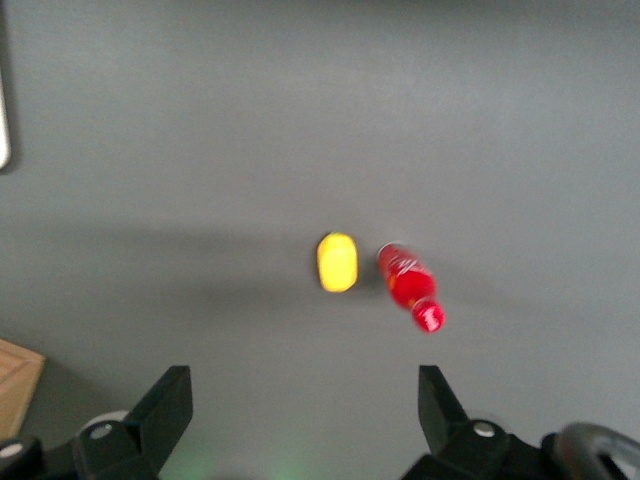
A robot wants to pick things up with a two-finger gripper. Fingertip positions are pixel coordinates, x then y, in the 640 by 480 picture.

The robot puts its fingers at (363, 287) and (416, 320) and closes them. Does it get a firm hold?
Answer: No

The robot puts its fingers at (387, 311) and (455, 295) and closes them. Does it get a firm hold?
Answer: Yes

